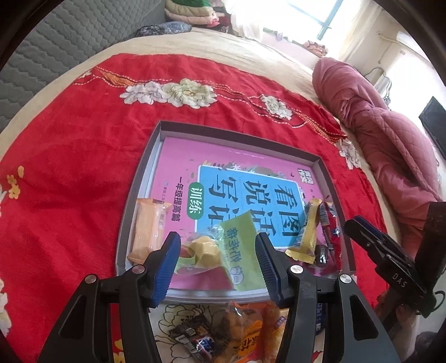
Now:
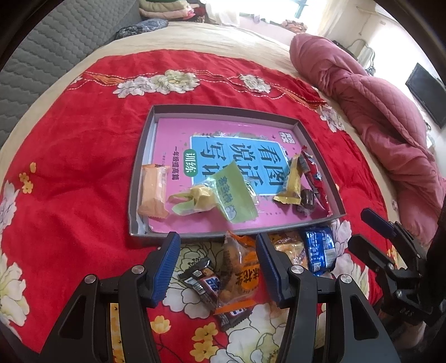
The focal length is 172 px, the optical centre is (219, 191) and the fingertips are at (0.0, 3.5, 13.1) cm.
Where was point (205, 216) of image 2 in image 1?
[206, 275]
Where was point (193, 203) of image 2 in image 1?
[193, 261]
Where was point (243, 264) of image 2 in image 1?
[243, 335]
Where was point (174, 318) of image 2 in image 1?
out of view
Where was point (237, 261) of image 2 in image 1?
[237, 329]
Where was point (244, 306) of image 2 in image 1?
out of view
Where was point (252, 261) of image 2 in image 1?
[253, 330]
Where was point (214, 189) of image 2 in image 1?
[220, 242]
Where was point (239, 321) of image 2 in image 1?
out of view
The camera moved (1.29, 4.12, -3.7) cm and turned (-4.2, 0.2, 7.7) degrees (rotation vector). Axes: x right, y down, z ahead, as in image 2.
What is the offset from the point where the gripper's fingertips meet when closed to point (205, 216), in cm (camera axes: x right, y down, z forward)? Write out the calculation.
Same point in image 1: (206, 275)
Lens distortion: too large to triangulate
Depth ≈ 20.9 cm
Right of the camera = (x - centre x) * depth / focal length = (205 - 219) * 20.9 / 172 = -1.7 cm
Down from the camera = (y - centre y) * depth / focal length = (216 - 191) * 20.9 / 172 = 3.0 cm
Offset = (right, down, depth) - fingertips = (-1.7, 3.0, 20.9) - (0.0, 3.5, 13.1) = (-1.7, -0.5, 7.8) cm
Would closing now pinch that exact spot? no
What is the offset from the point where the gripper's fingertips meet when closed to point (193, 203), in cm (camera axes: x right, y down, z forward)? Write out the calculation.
Same point in image 1: (193, 261)
Lens distortion: small
With the camera's turn undone = (193, 261) rotated by (4.2, -0.2, -7.7) degrees = (202, 250)
Shift in y = 250 - 203 = 47 px
Pixels from centre = 250 - 191 = 59 px
Depth = (focal length * move down - pixels from centre * move ahead) / shift = (172 * 4.12 - 59 * (-3.7)) / 47 = (708.64 - (-218.3)) / 47 = 926.94 / 47 = 19.7 cm
Right of the camera ≈ -3.1 cm
Down from the camera ≈ 1.5 cm
Offset = (right, down, depth) - fingertips = (-3.1, 1.5, 19.7) - (0.0, 3.5, 13.1) = (-3.1, -2.0, 6.6) cm
Would closing now pinch that exact spot? no
